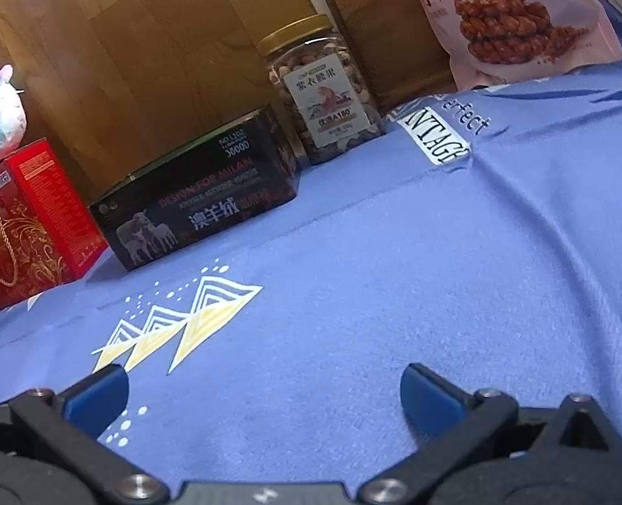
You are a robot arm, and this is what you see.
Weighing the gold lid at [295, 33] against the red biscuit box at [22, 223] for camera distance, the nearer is the gold lid.
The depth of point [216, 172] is 34 centimetres.
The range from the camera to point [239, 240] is 33 centimetres.
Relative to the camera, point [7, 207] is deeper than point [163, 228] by 7 centimetres.
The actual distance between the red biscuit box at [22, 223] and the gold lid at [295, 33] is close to 41 centimetres.
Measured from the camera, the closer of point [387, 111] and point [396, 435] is point [396, 435].
